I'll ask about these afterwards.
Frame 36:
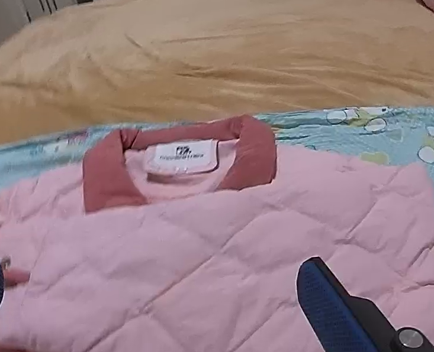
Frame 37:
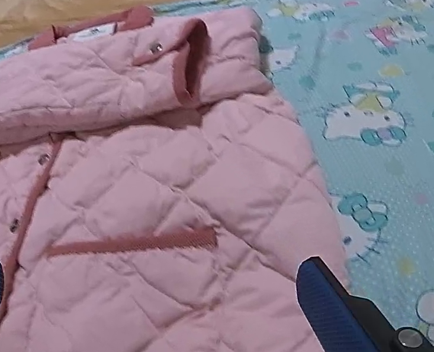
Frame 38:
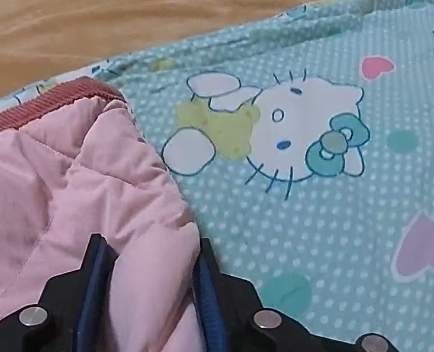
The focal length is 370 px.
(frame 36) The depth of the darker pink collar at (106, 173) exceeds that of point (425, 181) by 0.09 meters.
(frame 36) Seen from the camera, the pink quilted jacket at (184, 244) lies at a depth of 0.30 meters.
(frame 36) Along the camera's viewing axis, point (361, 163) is 0.39 meters out.
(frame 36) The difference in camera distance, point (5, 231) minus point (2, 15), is -2.25 meters.
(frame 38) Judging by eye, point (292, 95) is 0.21 meters from the camera.
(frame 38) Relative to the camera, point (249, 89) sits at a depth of 0.22 meters.
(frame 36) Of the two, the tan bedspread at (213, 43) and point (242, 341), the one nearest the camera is point (242, 341).
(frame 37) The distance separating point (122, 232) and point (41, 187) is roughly 0.13 meters.
